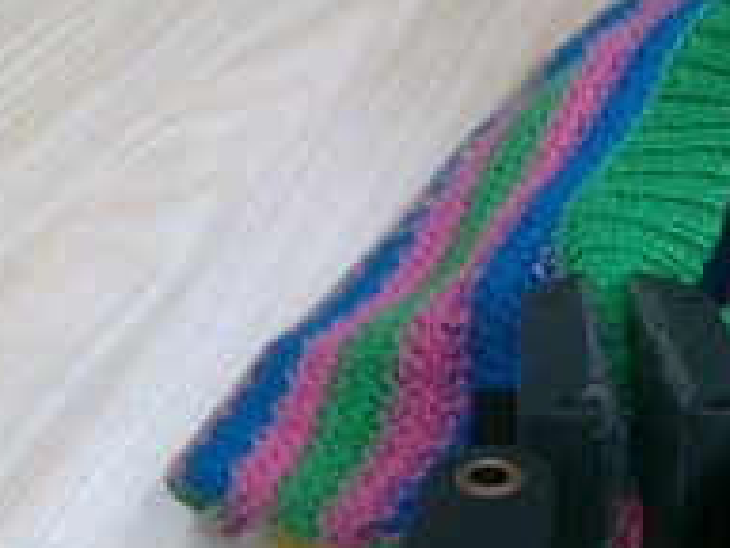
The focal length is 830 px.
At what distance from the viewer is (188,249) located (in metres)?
0.22

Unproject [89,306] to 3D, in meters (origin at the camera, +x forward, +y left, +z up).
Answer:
(0.210, 0.063, -0.008)

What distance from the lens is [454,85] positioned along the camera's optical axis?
0.817 ft

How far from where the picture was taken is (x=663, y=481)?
7.5cm

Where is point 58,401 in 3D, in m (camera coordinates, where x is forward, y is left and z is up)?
(0.198, 0.065, -0.028)

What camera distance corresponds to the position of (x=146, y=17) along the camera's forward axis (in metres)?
0.26

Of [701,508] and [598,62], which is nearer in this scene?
[701,508]

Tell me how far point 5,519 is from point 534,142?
5.17 inches

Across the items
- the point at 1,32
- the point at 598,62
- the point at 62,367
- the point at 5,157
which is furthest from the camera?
the point at 1,32

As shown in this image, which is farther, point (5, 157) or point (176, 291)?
point (5, 157)

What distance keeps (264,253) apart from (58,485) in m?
0.07

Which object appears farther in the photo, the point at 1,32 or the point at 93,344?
the point at 1,32

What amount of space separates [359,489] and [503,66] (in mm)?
170

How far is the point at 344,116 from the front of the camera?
0.796 ft

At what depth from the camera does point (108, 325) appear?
0.21 metres

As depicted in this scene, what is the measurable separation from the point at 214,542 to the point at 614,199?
0.382ft

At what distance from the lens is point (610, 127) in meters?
0.12

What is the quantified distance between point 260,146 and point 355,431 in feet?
0.42

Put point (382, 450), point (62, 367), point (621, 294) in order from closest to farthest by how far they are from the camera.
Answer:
point (621, 294), point (382, 450), point (62, 367)

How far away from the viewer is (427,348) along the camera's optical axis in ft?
0.36

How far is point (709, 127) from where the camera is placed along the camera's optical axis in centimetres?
11.5

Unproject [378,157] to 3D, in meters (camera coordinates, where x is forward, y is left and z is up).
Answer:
(0.234, -0.005, 0.032)

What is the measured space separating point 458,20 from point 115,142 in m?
0.11
